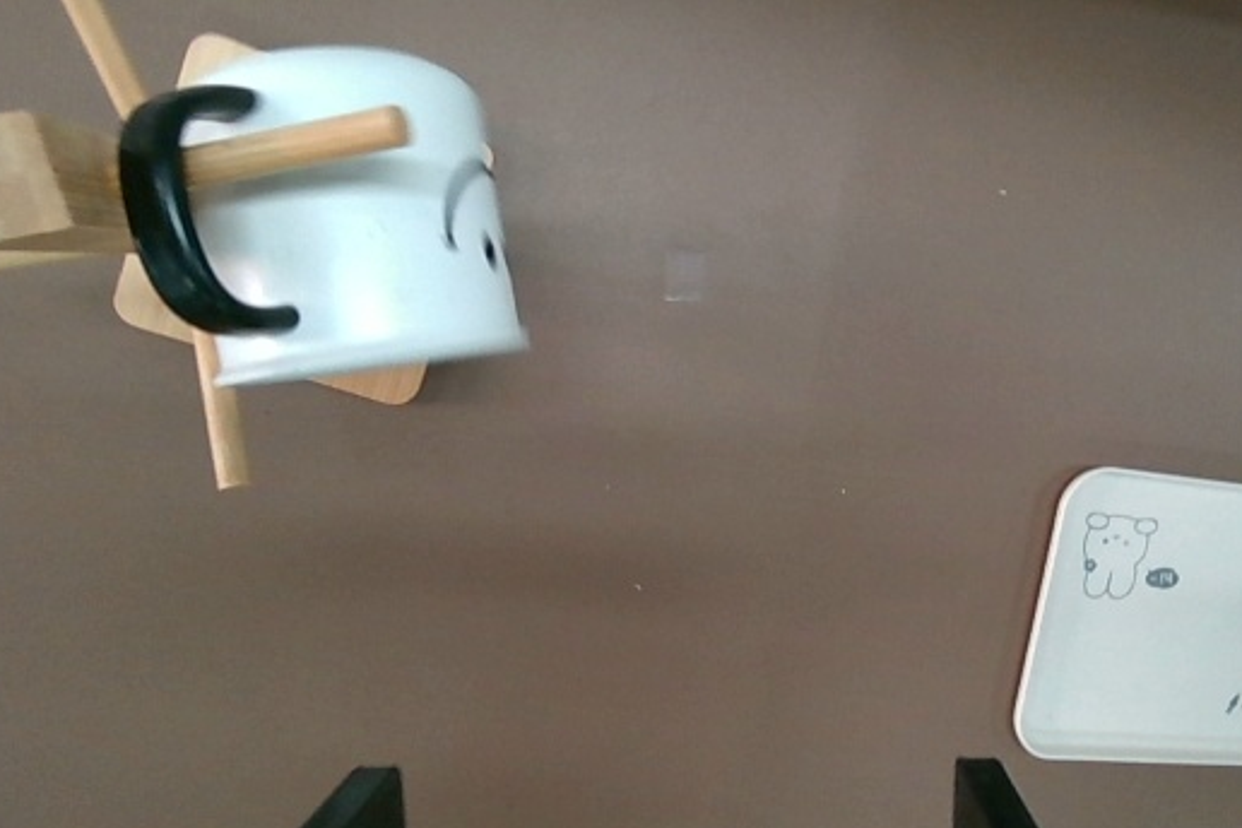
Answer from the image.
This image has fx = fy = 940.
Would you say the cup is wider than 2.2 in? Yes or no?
yes
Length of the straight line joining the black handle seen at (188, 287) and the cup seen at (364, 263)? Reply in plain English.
The vector from the black handle seen at (188, 287) to the cup seen at (364, 263) has a length of 1.7 in.
